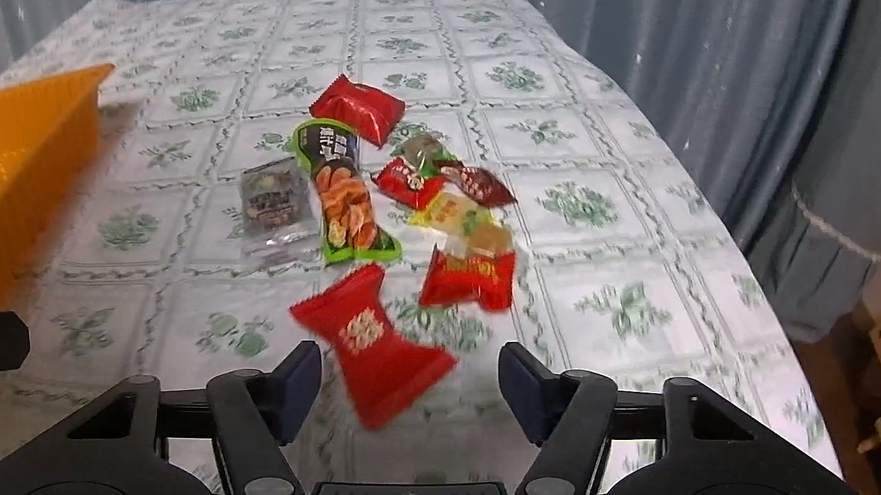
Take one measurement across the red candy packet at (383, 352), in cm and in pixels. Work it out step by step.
Real size ≈ 6.5 cm
Edges: (337, 281), (414, 399)
Size in pixels = √((414 - 337)² + (399 - 281)²) = 141 px
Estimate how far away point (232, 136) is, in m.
0.369
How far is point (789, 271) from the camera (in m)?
0.967
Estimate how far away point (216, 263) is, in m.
0.268
